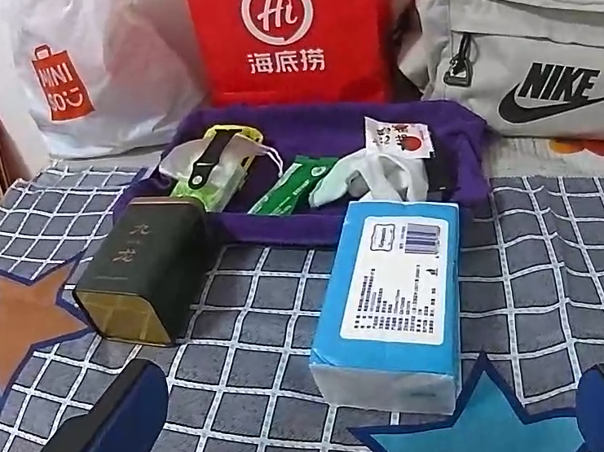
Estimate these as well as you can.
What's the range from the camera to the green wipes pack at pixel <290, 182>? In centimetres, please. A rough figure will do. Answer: 51 centimetres
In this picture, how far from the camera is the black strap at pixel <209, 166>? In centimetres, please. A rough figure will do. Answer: 47 centimetres
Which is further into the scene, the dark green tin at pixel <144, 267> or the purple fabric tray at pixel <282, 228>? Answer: the purple fabric tray
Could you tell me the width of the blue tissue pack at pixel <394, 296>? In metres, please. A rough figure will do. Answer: 0.09 metres
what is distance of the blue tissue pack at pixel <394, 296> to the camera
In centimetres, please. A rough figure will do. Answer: 33 centimetres
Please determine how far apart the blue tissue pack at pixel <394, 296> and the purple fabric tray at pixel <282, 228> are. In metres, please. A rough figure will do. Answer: 0.15 metres
